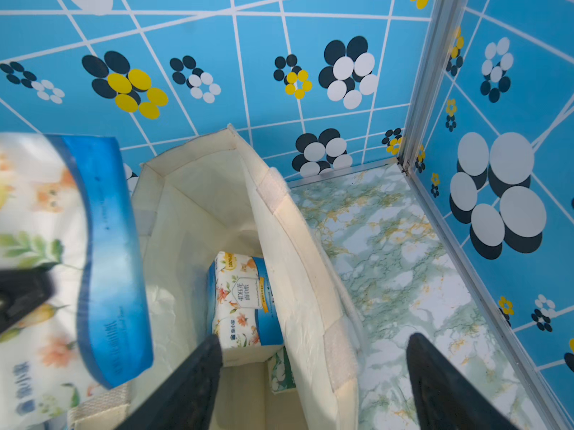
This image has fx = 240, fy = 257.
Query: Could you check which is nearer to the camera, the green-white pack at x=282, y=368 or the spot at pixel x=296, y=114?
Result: green-white pack at x=282, y=368
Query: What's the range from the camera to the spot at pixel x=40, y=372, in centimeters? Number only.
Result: 13.6
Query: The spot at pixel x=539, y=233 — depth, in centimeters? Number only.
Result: 32.1
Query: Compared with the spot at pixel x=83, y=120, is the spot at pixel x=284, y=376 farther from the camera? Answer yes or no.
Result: no
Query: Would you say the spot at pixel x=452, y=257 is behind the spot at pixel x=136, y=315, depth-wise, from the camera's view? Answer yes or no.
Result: yes
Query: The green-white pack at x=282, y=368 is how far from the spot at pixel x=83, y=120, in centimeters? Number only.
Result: 53.7
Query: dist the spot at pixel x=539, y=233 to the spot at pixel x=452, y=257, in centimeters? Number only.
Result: 16.3
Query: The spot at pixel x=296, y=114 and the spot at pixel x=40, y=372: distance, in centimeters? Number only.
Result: 50.8
